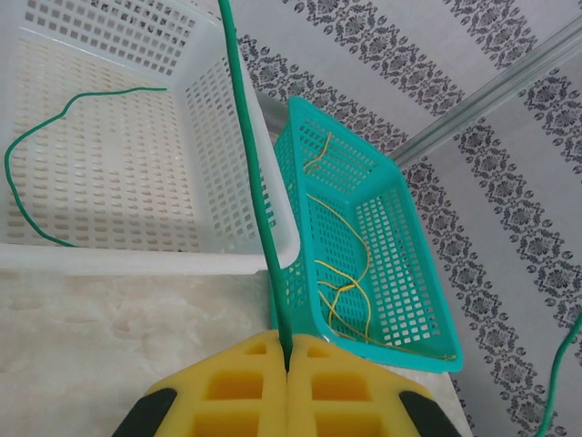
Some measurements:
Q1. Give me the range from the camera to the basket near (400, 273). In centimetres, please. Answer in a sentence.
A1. The estimated depth of the basket near (400, 273) from the camera is 53.6 centimetres.

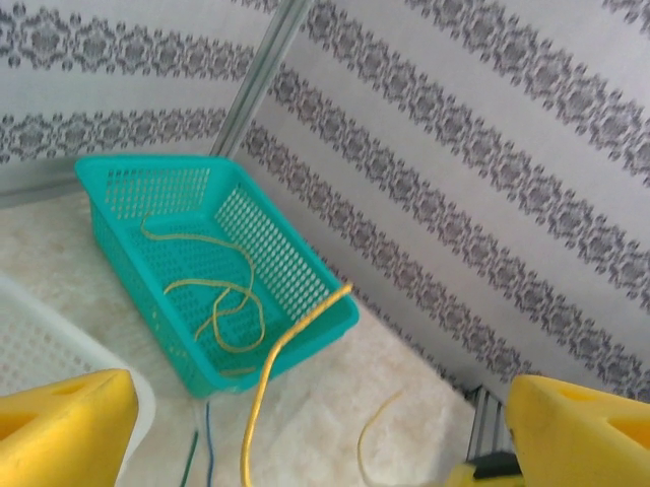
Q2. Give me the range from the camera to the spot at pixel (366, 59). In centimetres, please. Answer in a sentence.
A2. The estimated depth of the spot at pixel (366, 59) from the camera is 69.1 centimetres.

